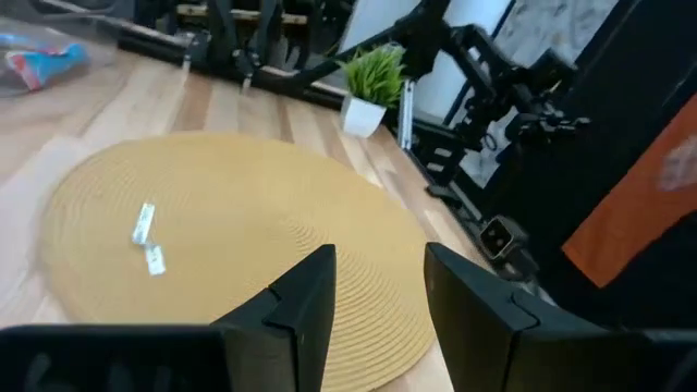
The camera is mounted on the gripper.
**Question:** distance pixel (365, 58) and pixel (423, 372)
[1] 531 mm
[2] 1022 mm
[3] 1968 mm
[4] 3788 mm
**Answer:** 1

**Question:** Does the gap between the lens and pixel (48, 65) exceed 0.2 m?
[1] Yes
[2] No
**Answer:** 1

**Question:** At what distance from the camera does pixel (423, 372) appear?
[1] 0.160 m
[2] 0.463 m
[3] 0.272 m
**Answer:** 3

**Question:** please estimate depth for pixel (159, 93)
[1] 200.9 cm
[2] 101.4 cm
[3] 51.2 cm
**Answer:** 3

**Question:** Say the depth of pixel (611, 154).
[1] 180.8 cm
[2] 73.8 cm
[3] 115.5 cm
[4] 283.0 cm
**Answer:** 1

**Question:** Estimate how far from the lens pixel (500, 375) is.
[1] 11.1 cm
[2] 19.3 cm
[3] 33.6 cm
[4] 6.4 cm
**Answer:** 4

